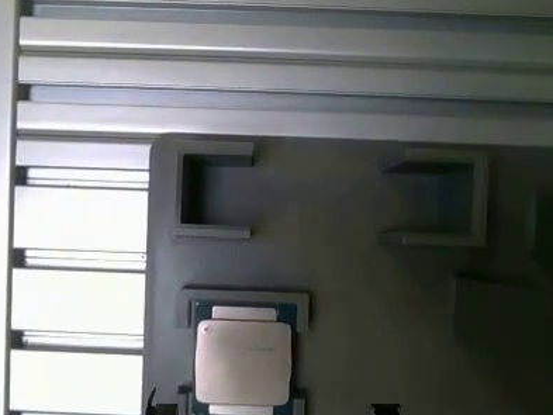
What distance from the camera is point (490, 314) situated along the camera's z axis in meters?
0.227

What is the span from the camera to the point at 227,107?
10.52 inches

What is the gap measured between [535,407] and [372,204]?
12.3 centimetres

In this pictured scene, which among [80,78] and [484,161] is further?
[80,78]

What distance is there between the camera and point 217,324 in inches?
9.48

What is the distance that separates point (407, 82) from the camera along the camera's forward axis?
0.896ft

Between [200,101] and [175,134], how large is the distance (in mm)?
20

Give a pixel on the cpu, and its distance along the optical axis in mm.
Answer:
(244,362), 241 mm

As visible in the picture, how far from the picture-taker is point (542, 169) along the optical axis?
27.0 centimetres

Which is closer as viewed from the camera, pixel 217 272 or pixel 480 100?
pixel 217 272

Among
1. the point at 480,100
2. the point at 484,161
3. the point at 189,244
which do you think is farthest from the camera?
the point at 480,100

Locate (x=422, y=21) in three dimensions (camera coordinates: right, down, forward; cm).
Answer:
(6.8, -8.7, 27.5)

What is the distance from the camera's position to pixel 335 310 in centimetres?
25.9

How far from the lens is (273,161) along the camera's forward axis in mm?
262

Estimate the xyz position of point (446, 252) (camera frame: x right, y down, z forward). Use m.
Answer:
(0.078, 0.021, 0.264)

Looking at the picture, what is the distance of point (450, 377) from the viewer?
0.859 ft

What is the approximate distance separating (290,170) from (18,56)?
0.141 m

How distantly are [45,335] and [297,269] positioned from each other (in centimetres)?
12.6
